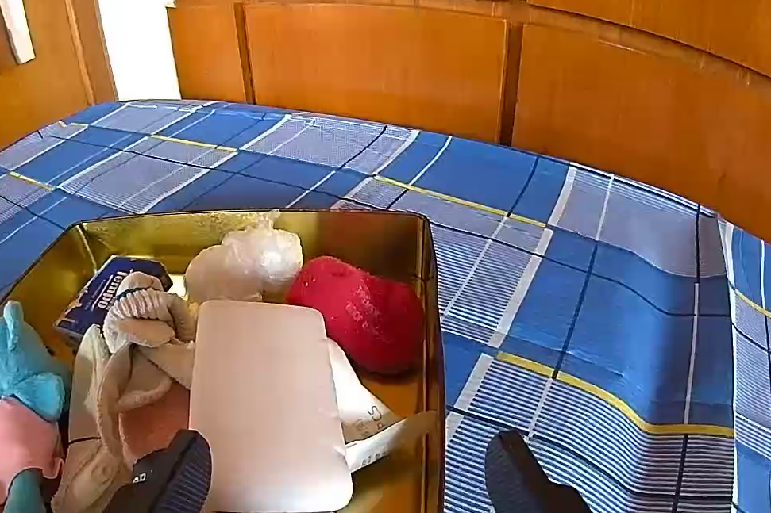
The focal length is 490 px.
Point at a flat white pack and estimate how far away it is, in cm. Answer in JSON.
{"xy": [267, 401], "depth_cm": 18.3}
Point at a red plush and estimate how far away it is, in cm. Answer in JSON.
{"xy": [366, 314], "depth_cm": 27.6}
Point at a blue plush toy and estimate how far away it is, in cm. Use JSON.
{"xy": [9, 369], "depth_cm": 21.2}
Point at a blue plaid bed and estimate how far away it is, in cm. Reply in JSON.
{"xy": [636, 306], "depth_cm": 30.2}
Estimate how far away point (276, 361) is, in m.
0.20
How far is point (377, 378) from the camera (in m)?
0.27
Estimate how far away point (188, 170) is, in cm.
49.8
